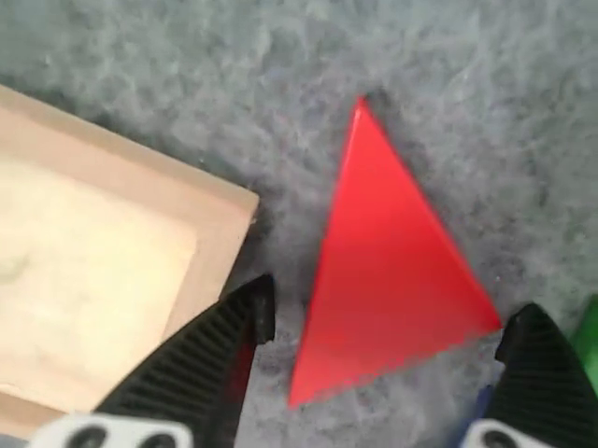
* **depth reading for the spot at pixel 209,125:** 9.6 centimeters
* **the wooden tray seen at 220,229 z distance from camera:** 10.0 centimeters
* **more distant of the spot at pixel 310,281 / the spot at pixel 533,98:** the spot at pixel 310,281
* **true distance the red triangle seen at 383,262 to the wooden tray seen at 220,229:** 4.1 centimeters
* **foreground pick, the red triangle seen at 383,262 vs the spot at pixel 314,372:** the red triangle seen at 383,262
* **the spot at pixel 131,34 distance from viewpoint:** 8.7 centimeters
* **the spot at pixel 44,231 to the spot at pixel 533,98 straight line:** 12.1 centimeters
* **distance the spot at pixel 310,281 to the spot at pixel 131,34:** 7.2 centimeters
